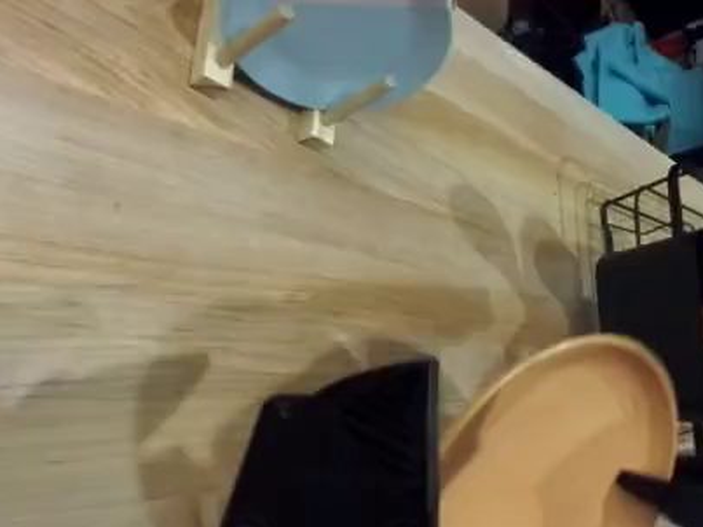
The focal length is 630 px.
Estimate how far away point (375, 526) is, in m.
0.124
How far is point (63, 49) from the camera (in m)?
0.282
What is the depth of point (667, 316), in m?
0.499
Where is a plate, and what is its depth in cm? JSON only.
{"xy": [349, 42], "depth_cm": 32.0}
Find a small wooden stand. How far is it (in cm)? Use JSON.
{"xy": [218, 54], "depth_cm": 31.6}
